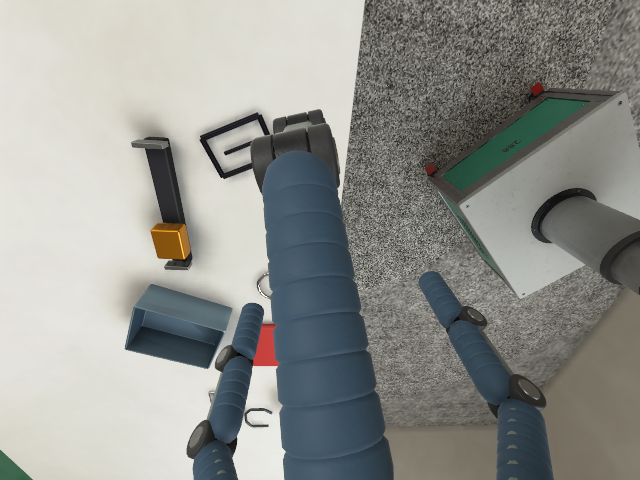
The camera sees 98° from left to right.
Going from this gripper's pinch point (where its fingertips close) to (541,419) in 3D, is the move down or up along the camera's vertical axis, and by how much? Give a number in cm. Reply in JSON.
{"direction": "down", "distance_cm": 6.2}

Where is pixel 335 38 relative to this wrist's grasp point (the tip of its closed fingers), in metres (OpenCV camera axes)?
(0.009, -0.211, 0.103)

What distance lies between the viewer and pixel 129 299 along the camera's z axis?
1.439 feet

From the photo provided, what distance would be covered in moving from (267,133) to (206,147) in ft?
0.240

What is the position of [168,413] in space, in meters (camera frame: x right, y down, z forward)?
(-0.333, 0.382, 0.608)

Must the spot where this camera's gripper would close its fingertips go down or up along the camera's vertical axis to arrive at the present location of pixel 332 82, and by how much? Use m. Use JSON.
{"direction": "up", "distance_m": 0.178}

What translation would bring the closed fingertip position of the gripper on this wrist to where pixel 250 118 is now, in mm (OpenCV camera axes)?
(-84, -143, 131)

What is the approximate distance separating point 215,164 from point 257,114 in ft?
0.256

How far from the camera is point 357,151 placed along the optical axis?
107.9cm

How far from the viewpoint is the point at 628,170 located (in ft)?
2.724

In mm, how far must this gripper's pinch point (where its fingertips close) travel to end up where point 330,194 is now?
124

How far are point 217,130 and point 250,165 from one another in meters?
0.051

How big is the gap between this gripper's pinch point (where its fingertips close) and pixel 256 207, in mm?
219

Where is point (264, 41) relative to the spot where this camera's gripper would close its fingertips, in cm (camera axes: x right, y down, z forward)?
(-6.2, -20.7, 10.2)

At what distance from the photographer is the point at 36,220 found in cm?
36.3

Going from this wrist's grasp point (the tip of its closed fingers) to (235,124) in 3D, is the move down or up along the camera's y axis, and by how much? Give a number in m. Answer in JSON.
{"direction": "up", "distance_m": 0.137}

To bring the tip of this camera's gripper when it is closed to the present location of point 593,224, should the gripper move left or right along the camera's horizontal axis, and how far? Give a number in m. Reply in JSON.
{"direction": "right", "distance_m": 0.731}

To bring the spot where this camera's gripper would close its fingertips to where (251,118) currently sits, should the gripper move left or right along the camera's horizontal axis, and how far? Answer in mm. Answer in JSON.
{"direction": "left", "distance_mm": 83}

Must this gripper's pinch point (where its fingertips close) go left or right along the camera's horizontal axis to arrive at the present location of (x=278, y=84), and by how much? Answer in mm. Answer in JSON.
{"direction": "left", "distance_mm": 51}

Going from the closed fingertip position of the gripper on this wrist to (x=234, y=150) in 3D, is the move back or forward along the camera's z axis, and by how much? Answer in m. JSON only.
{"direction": "forward", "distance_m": 0.148}
